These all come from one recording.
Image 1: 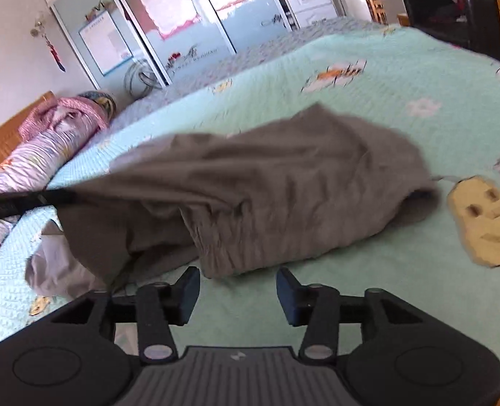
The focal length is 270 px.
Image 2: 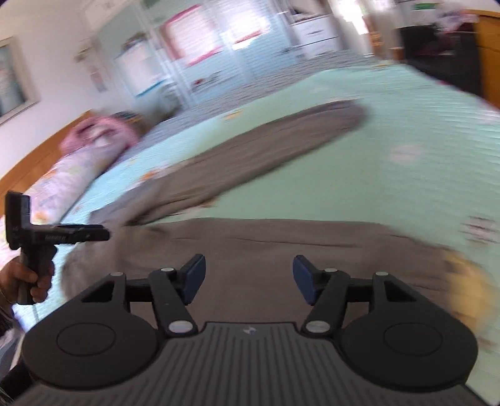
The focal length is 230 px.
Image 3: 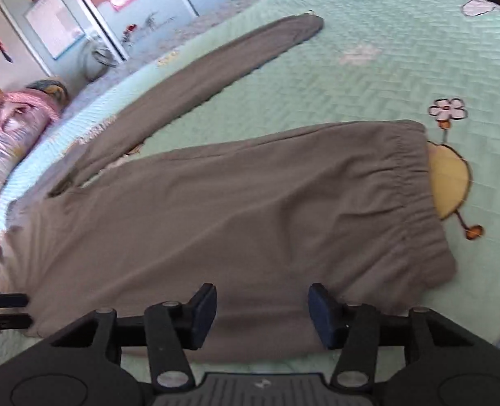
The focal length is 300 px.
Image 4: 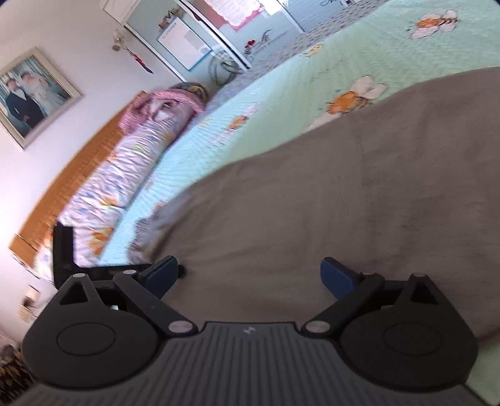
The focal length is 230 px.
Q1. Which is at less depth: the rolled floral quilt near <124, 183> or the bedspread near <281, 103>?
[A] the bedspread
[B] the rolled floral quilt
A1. A

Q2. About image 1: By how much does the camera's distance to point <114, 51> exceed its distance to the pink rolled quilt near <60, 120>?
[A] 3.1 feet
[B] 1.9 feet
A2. A

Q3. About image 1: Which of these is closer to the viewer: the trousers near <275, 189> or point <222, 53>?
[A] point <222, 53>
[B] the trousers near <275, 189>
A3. B

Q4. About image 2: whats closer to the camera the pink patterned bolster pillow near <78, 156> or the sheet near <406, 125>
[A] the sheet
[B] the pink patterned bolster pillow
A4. A

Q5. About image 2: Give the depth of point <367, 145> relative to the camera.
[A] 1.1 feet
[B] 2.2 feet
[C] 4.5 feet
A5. A

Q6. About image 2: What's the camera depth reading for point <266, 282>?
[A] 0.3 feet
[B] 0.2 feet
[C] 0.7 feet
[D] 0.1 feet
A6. C

